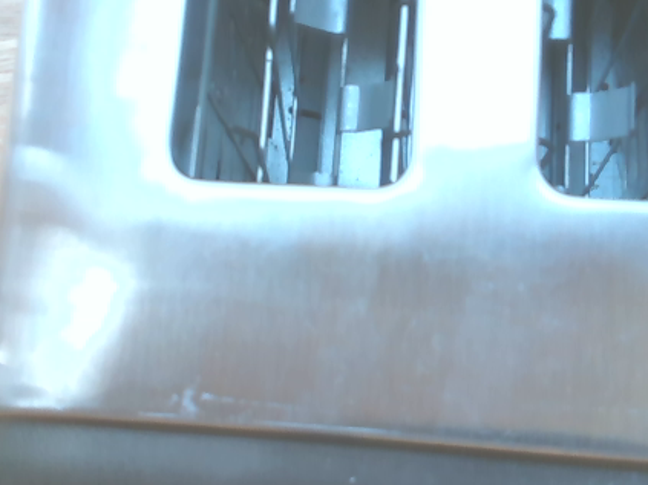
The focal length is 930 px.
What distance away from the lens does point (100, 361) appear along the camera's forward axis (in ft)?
0.429

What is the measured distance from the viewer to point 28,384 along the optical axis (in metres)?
0.133

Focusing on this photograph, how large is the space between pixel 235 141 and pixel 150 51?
1.34 inches

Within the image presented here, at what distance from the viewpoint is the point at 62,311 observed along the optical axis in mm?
134

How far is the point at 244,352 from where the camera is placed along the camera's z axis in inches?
5.08

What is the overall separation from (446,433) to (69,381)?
5.3 cm

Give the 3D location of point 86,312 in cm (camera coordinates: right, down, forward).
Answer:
(-3.4, 1.0, 13.2)

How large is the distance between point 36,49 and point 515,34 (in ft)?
0.242

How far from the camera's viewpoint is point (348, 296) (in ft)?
0.426

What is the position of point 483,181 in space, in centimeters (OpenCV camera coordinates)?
(2.3, -0.9, 13.3)

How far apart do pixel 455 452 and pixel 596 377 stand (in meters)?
0.021

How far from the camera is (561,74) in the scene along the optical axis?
219 millimetres

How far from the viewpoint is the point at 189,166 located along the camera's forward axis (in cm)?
14.1

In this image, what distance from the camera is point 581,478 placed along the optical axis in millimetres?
126

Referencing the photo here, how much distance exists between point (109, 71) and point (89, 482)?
0.199ft

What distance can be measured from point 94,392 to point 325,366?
0.108ft

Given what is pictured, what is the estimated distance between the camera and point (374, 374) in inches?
5.04

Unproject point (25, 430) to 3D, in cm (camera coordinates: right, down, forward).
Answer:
(-4.3, 2.7, 13.5)
